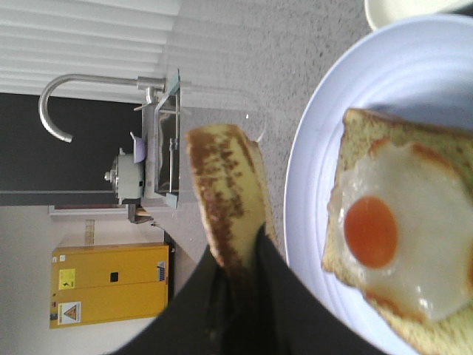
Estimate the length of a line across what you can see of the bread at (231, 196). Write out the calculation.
True size ~ 4.8 cm
Edges: (218, 124), (251, 296)
Size in pixels = sqrt((251 - 218)**2 + (296 - 124)**2) = 175 px
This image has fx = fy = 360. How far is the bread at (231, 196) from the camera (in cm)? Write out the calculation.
Depth = focal length * true size / size in pixels = 360 * 4.8 / 175 = 9.9 cm
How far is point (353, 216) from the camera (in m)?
0.209
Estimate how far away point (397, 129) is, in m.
0.195
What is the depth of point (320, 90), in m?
0.258
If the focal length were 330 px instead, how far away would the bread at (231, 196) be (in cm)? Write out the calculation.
Depth = focal length * true size / size in pixels = 330 * 4.8 / 175 = 9.1 cm
